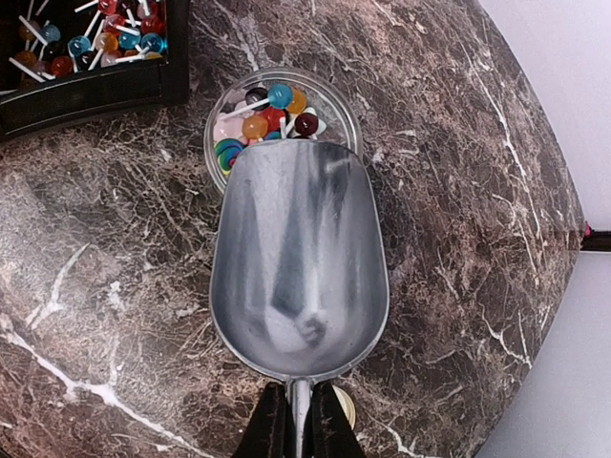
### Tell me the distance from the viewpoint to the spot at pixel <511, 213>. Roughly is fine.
33 centimeters

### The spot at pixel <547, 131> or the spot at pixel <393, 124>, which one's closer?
the spot at pixel <393, 124>

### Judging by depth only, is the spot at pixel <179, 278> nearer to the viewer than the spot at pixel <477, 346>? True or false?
true

